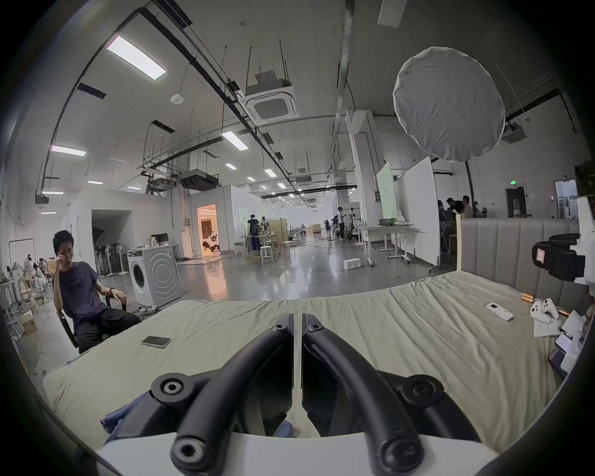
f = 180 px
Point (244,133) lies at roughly 413.4 centimeters from the camera.
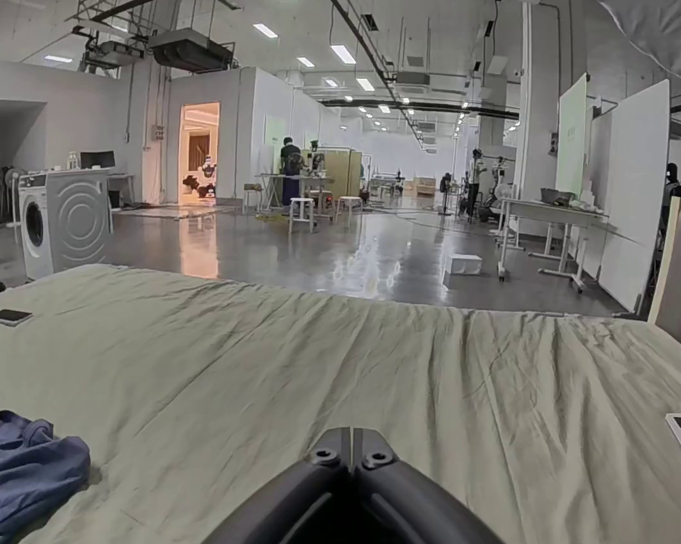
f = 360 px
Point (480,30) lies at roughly 581.8 centimeters from the camera.
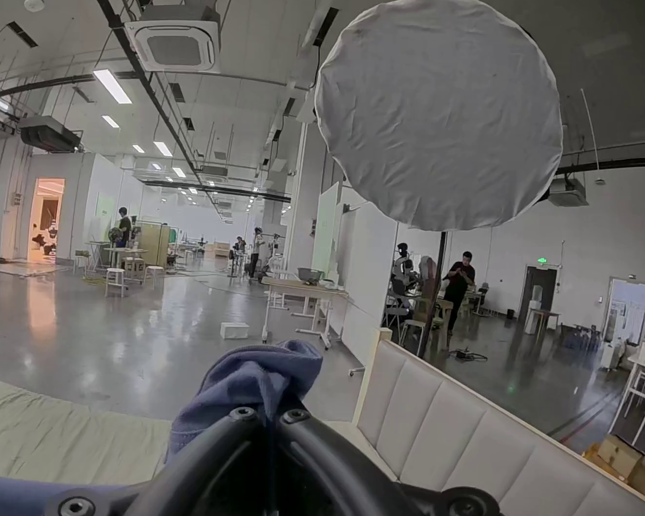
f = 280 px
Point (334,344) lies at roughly 340.2 centimeters from the camera.
